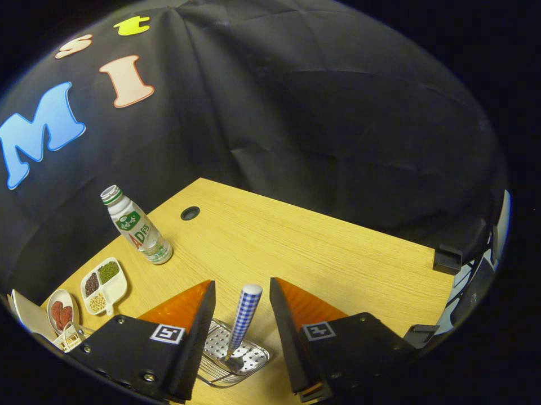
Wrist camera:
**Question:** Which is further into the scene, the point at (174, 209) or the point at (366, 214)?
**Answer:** point at (366, 214)

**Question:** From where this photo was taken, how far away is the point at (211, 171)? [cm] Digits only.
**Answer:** 78.4

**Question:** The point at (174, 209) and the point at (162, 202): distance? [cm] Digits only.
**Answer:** 21.4

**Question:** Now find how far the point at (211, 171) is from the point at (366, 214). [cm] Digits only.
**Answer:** 70.0

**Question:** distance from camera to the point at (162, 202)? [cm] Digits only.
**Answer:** 62.3

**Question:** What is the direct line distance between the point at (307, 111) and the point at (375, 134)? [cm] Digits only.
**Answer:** 24.2

